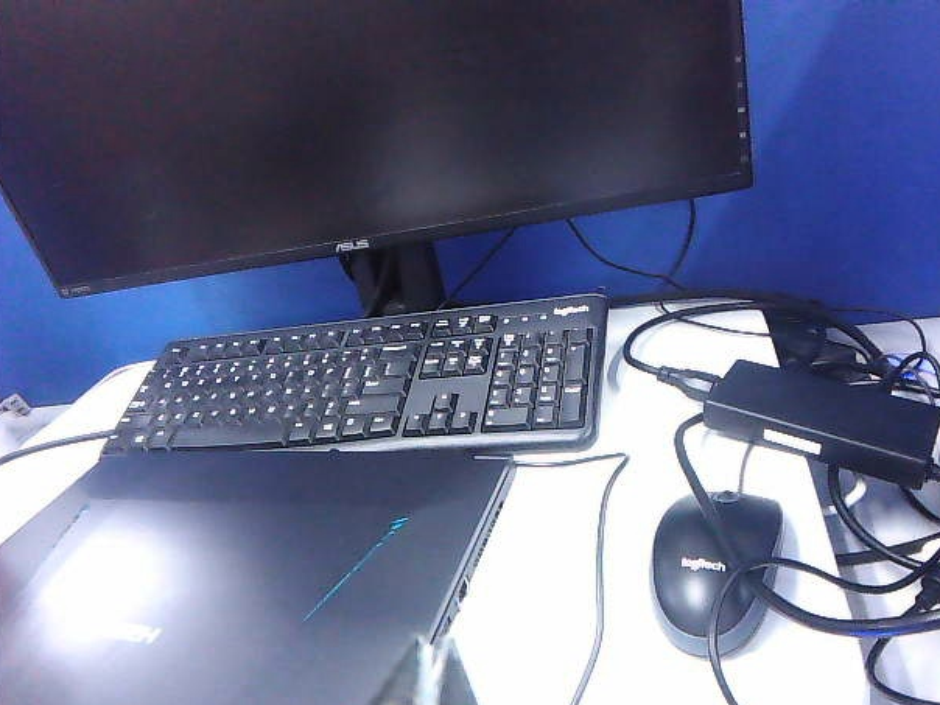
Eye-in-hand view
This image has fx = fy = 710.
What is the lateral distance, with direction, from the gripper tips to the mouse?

Right by 9.7cm

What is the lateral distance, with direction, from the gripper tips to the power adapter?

Right by 22.3cm

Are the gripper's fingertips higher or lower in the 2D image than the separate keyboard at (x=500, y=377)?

Lower

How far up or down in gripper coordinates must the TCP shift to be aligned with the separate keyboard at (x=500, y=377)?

Down by 20.6cm

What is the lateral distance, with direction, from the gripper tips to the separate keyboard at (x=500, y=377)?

Right by 0.3cm

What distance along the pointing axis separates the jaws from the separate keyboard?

39.8cm

